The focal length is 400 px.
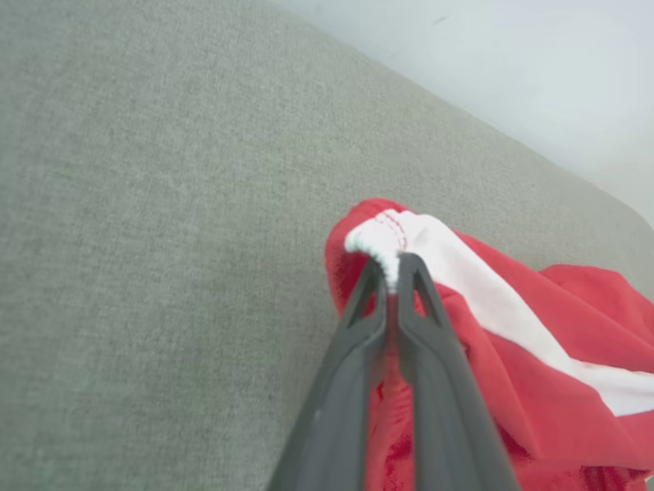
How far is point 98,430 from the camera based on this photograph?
0.135m

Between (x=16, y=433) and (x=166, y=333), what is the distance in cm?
5.0

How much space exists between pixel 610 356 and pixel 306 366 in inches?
7.11

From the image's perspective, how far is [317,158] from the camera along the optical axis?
0.773 feet

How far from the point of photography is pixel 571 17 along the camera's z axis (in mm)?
442

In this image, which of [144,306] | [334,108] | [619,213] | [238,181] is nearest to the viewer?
[144,306]

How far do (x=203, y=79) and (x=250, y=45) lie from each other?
53mm

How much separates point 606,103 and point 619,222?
19.5cm

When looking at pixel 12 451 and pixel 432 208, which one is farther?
pixel 432 208

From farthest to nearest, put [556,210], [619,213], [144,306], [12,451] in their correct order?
[619,213] → [556,210] → [144,306] → [12,451]

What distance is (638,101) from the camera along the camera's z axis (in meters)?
0.538

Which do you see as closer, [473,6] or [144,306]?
[144,306]

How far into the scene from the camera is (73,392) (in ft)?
0.449

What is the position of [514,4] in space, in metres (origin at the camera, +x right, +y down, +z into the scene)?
(0.216, -0.281, 0.434)

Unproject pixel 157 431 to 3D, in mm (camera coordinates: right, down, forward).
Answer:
(-57, 64, 142)

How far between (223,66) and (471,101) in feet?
1.403

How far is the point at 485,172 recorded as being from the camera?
1.113 ft

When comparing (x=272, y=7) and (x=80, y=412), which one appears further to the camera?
(x=272, y=7)

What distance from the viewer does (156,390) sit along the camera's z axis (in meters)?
0.147

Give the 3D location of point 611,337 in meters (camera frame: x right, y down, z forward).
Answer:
(0.170, 0.055, 0.212)

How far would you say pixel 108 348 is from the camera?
0.146 metres

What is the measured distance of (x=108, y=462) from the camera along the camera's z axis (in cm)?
13.3

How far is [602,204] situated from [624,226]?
56mm
